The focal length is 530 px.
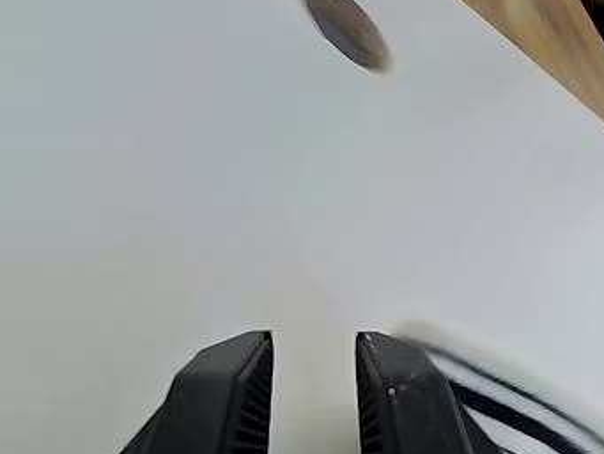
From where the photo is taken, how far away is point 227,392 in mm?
69

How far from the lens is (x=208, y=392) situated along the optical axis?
6.9 cm

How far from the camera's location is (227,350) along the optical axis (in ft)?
0.281

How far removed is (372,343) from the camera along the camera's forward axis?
8.4 cm

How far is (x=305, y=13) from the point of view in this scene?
23.8cm

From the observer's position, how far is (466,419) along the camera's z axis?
0.064 metres

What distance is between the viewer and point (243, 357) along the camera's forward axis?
8.1cm

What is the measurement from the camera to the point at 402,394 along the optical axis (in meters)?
0.068
